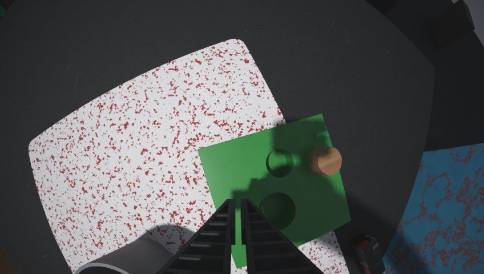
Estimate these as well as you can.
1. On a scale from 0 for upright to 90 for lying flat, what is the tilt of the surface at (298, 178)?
around 90°
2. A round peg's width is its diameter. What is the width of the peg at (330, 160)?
around 3 centimeters
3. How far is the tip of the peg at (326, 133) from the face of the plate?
around 2 centimeters
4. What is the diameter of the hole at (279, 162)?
around 3 centimeters
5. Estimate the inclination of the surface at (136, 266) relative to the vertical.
around 7°
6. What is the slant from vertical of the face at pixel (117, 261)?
around 7°
